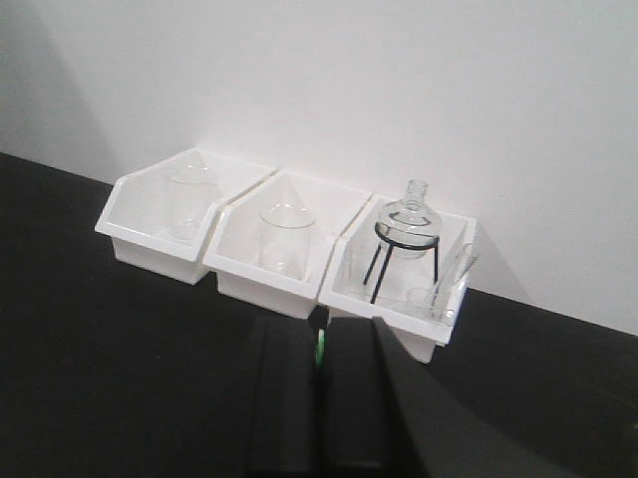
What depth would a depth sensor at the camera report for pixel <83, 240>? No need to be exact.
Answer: about 29 inches
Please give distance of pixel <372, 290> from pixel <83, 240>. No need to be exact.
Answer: about 17 inches
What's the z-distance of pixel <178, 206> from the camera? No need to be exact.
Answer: about 30 inches
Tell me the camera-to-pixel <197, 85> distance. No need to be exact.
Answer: about 31 inches
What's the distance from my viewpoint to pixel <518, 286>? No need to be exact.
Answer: about 29 inches
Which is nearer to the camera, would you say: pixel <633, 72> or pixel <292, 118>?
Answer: pixel <633, 72>
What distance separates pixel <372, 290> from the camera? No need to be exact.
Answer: about 26 inches
